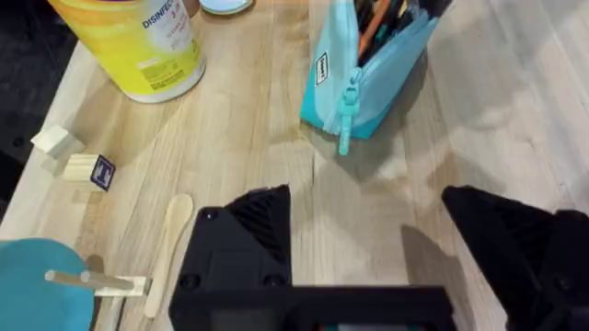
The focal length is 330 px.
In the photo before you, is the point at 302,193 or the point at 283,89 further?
the point at 283,89

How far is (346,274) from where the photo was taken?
28.3 cm

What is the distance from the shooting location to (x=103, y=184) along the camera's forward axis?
336 mm

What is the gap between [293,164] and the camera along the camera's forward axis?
33.6cm

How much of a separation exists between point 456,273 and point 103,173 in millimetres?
340

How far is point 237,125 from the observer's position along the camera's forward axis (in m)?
0.365

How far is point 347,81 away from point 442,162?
4.96 inches

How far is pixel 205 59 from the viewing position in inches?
16.09

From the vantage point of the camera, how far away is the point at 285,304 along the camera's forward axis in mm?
120

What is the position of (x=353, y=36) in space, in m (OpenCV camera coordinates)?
(0.052, -0.111, 0.281)

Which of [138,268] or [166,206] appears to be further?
[166,206]

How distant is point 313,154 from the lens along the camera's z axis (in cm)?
34.0

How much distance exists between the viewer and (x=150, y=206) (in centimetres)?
33.0

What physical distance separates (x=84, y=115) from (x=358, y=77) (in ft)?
1.053

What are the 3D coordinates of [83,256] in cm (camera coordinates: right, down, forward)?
(-19.5, 8.2, 31.3)

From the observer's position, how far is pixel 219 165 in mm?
344

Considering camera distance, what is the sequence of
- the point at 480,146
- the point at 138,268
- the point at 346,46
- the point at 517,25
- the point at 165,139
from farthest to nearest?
the point at 517,25, the point at 165,139, the point at 480,146, the point at 138,268, the point at 346,46

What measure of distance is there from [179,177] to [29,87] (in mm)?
1817

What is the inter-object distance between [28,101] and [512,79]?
1.977m

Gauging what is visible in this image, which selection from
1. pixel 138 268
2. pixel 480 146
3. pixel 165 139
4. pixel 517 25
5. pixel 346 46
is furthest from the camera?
pixel 517 25

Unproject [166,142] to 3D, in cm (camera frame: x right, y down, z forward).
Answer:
(-13.6, -2.8, 36.3)

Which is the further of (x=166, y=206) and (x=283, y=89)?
(x=283, y=89)

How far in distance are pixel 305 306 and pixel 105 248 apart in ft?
0.879
